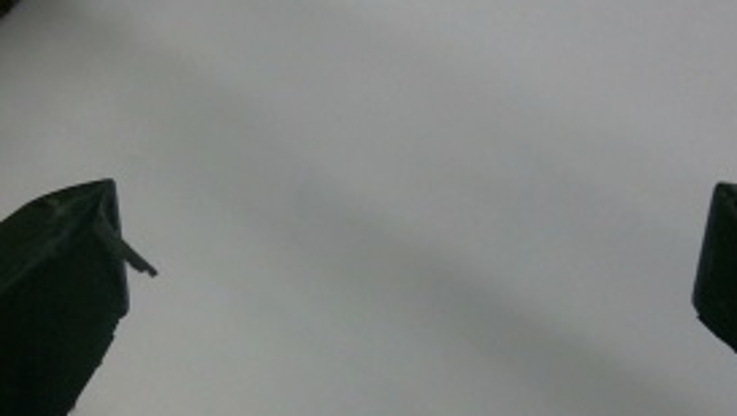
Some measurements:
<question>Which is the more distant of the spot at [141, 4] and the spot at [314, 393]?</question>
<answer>The spot at [141, 4].</answer>
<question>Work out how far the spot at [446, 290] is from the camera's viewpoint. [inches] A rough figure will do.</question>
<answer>9 inches.</answer>
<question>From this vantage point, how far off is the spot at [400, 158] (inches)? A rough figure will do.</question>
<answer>10 inches.</answer>
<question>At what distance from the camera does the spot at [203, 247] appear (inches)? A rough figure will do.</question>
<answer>9 inches.</answer>
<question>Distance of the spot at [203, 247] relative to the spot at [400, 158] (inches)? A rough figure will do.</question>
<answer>3 inches.</answer>
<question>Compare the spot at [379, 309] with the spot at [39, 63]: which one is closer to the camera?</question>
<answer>The spot at [379, 309].</answer>
